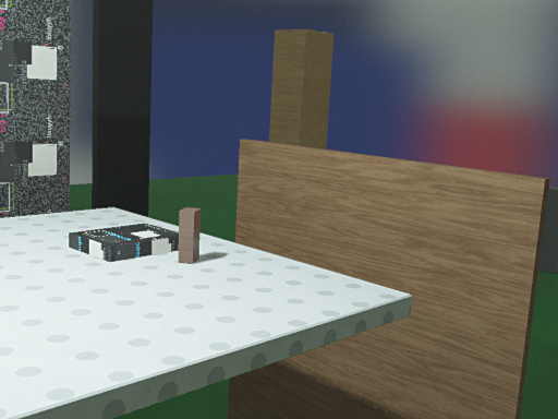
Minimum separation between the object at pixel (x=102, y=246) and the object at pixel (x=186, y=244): 0.041 m
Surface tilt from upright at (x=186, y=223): 0°
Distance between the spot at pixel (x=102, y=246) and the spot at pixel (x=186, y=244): 0.118 m
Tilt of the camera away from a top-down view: 80°
